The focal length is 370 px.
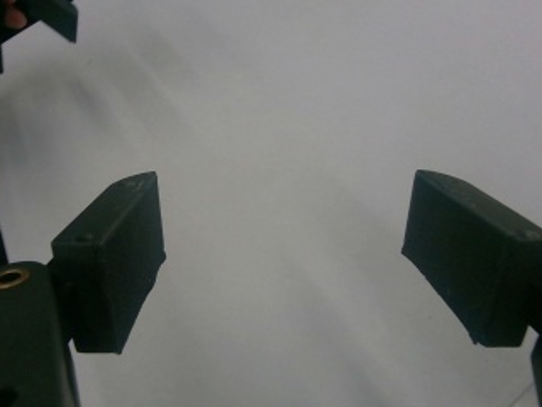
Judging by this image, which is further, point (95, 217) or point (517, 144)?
point (517, 144)

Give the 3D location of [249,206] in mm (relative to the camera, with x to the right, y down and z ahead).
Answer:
(-14, 2, 234)

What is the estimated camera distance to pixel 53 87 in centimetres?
36.1

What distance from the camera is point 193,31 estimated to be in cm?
35.3

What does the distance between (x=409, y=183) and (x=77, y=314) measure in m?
0.189

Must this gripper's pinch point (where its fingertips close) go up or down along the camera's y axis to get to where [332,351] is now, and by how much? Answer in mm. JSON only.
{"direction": "down", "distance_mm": 65}

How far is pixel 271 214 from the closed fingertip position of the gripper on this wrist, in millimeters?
115

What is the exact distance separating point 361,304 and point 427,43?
200 mm

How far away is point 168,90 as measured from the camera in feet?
1.032

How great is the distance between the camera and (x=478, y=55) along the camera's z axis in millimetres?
254

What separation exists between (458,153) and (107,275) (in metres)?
0.209

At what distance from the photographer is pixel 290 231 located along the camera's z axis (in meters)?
0.218

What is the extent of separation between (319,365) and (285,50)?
0.798 feet

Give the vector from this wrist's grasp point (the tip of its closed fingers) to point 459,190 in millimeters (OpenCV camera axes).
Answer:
(41, -10, -22)

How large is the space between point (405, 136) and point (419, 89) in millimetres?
42

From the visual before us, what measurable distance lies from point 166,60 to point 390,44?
197 millimetres

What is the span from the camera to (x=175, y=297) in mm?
213

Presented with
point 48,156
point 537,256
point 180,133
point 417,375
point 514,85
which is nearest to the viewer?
point 537,256

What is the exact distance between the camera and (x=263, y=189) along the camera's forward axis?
238 mm

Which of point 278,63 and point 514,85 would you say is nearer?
point 514,85

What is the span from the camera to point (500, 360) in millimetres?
161

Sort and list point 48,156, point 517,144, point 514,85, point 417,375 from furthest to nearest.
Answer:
point 48,156
point 514,85
point 517,144
point 417,375

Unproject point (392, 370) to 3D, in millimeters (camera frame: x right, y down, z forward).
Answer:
(55, 76, 169)

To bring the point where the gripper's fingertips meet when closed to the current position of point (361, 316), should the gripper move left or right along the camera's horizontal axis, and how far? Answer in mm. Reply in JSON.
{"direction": "right", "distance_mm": 40}

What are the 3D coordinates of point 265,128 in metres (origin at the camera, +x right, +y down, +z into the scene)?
(-0.005, -0.054, 0.266)

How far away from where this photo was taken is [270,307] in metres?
0.197
